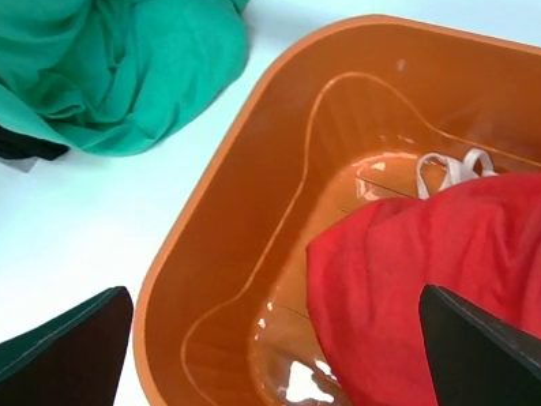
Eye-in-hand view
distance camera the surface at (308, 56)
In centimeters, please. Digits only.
34.9
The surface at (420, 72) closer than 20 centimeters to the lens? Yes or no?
No.
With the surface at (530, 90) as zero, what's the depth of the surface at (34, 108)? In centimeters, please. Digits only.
17.8
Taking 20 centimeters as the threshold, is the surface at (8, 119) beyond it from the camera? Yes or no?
Yes.
